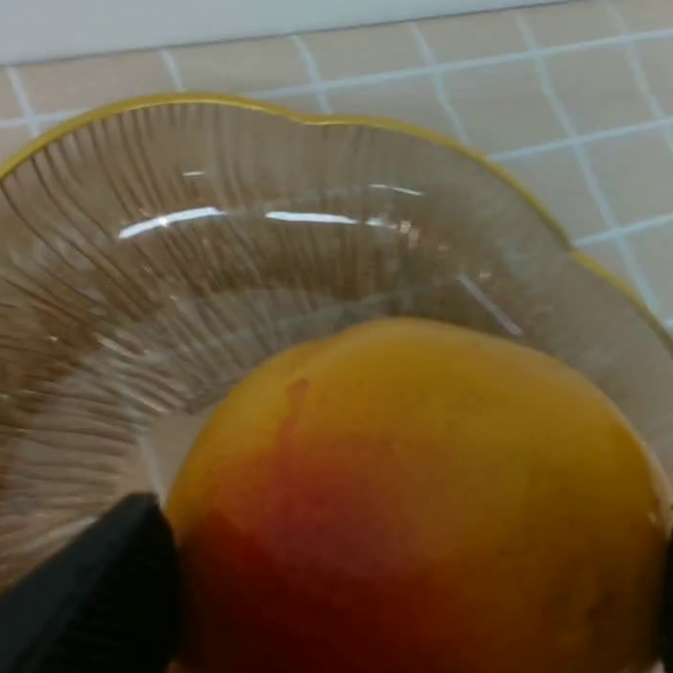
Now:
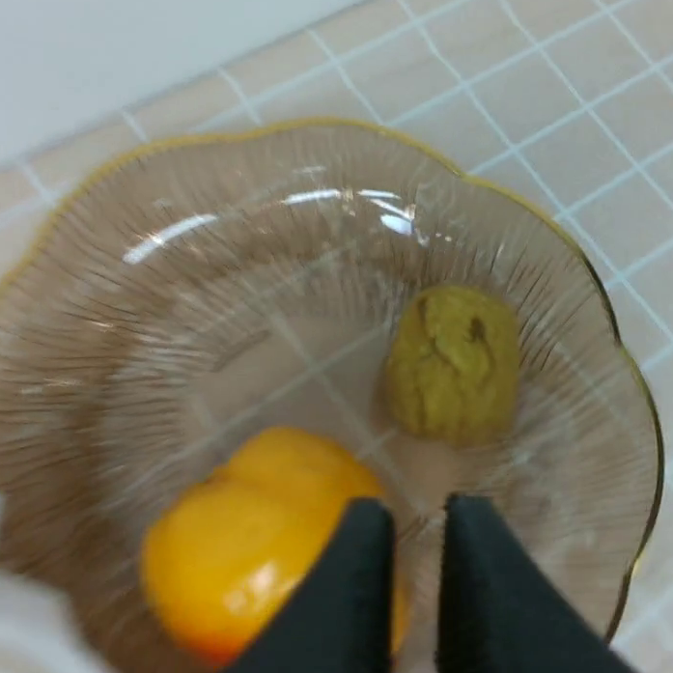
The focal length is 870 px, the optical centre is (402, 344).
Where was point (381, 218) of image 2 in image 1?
[452, 272]
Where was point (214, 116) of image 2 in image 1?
[272, 86]
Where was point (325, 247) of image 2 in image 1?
[371, 288]
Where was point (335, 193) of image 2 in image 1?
[403, 225]
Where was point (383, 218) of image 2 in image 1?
[455, 273]
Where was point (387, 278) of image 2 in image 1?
hidden
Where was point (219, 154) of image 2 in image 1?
[276, 130]
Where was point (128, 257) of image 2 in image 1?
[115, 229]
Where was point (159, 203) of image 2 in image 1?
[181, 172]
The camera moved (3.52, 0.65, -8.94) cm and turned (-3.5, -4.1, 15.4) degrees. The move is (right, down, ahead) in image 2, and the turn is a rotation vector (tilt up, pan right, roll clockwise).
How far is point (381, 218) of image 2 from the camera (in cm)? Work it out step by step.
Same point in image 1: (452, 272)
Lens distortion: small
Without the rotation = (452, 272) rotated by (3.5, 4.1, -15.4) degrees = (486, 199)
Parallax in x = 486 - 381 = 105 px
Pixels from centre = 486 - 402 = 84 px
Depth = (focal length · move right - pixels from centre · move ahead) / parallax = (870 · 3.52 - 84 · (-8.94)) / 105 = (3062.4 - (-750.96)) / 105 = 3813.36 / 105 = 36.3 cm
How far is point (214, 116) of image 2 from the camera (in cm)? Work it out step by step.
Same point in image 1: (272, 86)
Lens distortion: small
Without the rotation = (272, 86) rotated by (3.5, 4.1, -15.4) degrees = (261, 67)
Parallax in y = 67 - 116 = -49 px
Pixels from centre = 67 - 344 = -277 px
Depth = (focal length · move down - pixels from centre · move ahead) / parallax = (870 · 0.65 - (-277) · (-8.94)) / (-49) = (565.5 - 2476.38) / (-49) = -1910.88 / (-49) = 39.0 cm
